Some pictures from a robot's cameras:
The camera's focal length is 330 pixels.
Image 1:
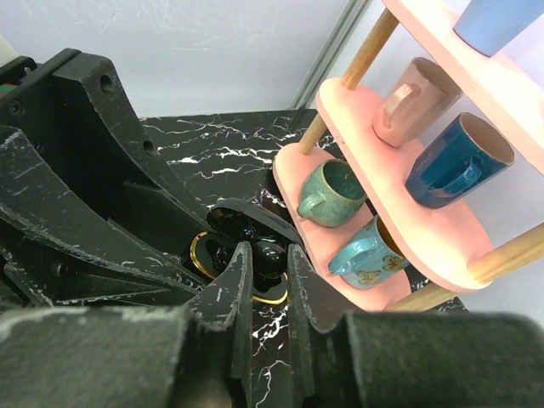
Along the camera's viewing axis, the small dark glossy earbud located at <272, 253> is 6.1 inches out.
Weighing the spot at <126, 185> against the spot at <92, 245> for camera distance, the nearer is the spot at <92, 245>.
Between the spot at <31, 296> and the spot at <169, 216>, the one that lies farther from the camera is the spot at <169, 216>.
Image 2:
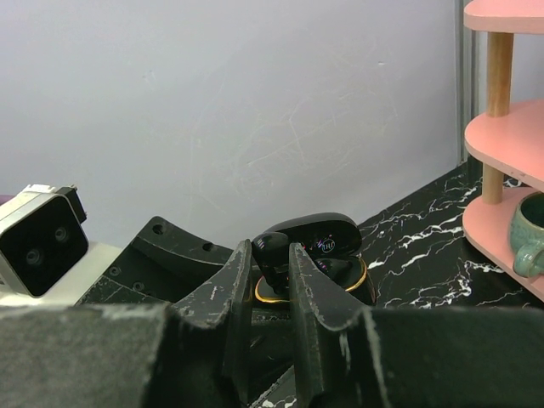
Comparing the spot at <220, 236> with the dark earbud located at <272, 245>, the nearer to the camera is the dark earbud located at <272, 245>.
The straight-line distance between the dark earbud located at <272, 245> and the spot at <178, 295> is 3.1 inches.
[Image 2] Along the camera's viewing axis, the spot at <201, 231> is 24.3 inches out.
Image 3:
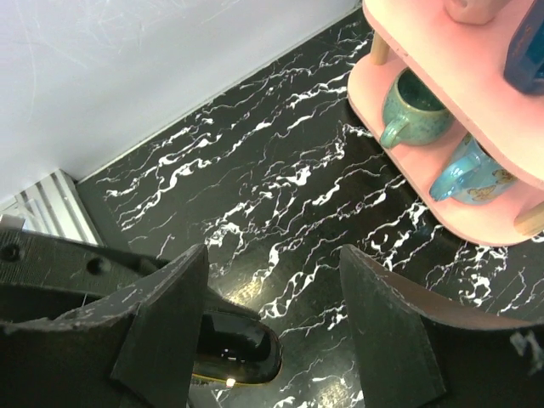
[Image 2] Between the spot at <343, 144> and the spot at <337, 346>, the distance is 25.0 inches.
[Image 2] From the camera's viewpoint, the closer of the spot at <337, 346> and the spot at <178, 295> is the spot at <337, 346>.
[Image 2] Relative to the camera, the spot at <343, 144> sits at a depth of 25.7 inches.
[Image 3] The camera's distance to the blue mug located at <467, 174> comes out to 16.1 inches.
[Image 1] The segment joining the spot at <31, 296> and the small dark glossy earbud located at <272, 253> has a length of 3.9 inches.
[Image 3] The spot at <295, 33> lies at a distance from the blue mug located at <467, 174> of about 17.9 inches.
